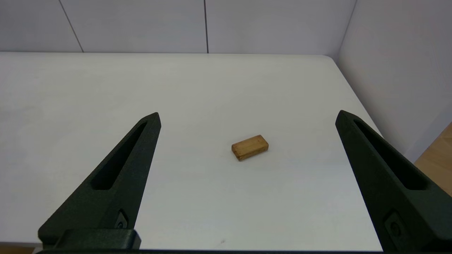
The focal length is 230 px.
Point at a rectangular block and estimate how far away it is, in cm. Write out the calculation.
Location: (250, 147)
Edges: (233, 154), (266, 141)
Size in the image = √((266 - 233)² + (154 - 141)²) = 35 px
Physical size ≈ 6.3 cm
Depth = focal length × physical size / size in the image = 230 × 6.3 / 35 = 41.4 cm
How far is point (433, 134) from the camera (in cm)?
37.0
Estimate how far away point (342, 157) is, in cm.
40.4
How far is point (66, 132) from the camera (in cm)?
45.9
